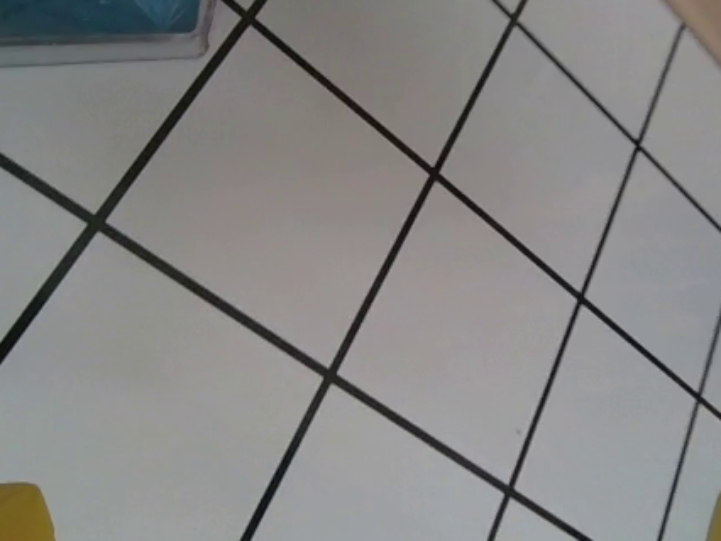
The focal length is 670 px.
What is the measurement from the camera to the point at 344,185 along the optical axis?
0.27 meters

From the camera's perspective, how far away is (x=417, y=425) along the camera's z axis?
269 millimetres

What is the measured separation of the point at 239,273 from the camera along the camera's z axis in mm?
242

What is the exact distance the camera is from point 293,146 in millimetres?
260

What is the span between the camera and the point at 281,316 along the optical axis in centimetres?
24.8

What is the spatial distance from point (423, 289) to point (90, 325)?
13.1cm

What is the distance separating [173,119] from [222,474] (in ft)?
0.41

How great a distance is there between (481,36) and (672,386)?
0.21 m

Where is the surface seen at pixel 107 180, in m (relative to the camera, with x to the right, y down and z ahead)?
(-0.084, -0.030, 0.224)

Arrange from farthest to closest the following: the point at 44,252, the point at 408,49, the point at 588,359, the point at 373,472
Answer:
the point at 588,359, the point at 408,49, the point at 373,472, the point at 44,252

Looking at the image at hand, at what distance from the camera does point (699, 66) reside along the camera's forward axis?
40.1 centimetres

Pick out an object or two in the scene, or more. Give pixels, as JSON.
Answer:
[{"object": "clear plastic box", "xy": [36, 7]}]

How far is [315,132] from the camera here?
266 millimetres

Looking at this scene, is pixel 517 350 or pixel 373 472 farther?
pixel 517 350

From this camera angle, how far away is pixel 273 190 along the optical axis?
253 mm

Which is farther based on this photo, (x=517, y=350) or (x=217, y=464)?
(x=517, y=350)

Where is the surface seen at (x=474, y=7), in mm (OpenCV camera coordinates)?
(54, -125, 317)

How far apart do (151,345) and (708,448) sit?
29.8 centimetres
